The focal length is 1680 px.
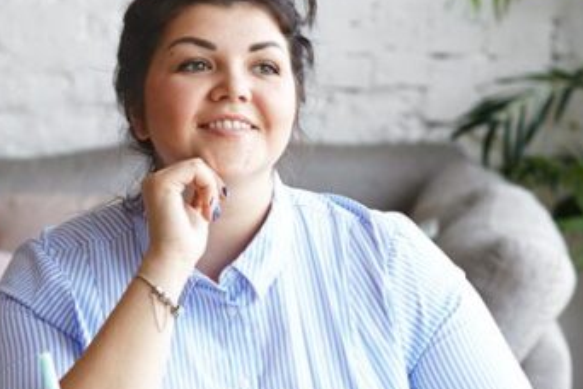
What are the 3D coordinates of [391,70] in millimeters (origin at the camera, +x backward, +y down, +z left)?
(-4296, -317, -256)

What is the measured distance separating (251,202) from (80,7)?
261 cm

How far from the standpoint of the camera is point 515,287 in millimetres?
2955

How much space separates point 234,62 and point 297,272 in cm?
23

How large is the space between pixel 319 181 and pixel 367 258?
7.43 feet

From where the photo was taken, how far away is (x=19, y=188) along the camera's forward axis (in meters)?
4.14

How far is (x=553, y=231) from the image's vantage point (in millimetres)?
3290

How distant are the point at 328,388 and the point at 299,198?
9.9 inches

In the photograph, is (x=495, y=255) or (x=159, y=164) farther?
(x=495, y=255)

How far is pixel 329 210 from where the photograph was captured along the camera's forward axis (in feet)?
6.21

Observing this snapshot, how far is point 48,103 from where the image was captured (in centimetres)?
439

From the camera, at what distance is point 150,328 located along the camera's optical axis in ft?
5.39

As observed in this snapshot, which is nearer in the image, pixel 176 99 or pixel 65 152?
pixel 176 99

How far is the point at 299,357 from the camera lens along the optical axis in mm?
1752

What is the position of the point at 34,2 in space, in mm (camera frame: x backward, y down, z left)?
(-4357, -492, 658)

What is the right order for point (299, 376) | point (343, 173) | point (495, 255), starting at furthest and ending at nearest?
point (343, 173) > point (495, 255) > point (299, 376)

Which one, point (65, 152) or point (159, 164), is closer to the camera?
point (159, 164)

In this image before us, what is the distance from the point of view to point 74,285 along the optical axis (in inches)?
70.1

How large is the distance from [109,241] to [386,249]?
301mm

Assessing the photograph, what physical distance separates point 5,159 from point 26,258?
2473mm

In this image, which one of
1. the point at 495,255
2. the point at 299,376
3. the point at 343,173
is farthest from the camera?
the point at 343,173

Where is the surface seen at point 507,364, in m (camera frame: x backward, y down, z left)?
(-1.80, 0.18, -0.23)

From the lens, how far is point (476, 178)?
3.72 m
